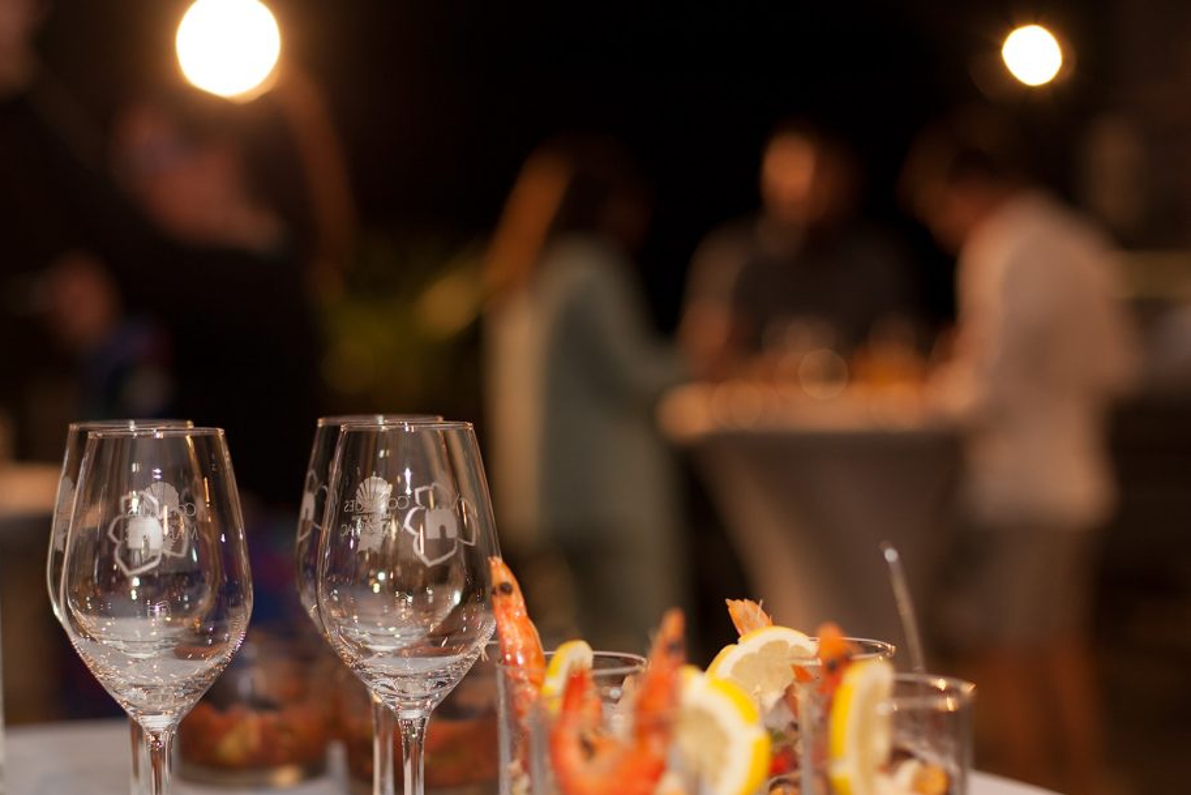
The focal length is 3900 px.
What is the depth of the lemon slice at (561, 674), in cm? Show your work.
Edges: (587, 643), (542, 697)
True size ≈ 2.8 cm
Size in the image = √((587 − 542)² + (697 − 643)²) = 70 px
Distance = focal length × true size / size in the image = 3900 × 2.8 / 70 = 156.0 cm
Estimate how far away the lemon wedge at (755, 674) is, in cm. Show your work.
Edges: (814, 639), (757, 710)
True size ≈ 3.7 cm
Size in the image = √((814 − 757)² + (710 − 639)²) = 91 px
Distance = focal length × true size / size in the image = 3900 × 3.7 / 91 = 158.6 cm
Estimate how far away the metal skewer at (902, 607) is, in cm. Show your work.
Edges: (890, 544), (922, 672)
True size ≈ 5.7 cm
Size in the image = √((922 − 890)² + (672 − 544)²) = 132 px
Distance = focal length × true size / size in the image = 3900 × 5.7 / 132 = 168.4 cm
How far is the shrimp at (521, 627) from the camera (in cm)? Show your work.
Edges: (502, 558), (529, 679)
True size ≈ 5.0 cm
Size in the image = √((529 − 502)² + (679 − 558)²) = 124 px
Distance = focal length × true size / size in the image = 3900 × 5.0 / 124 = 157.3 cm
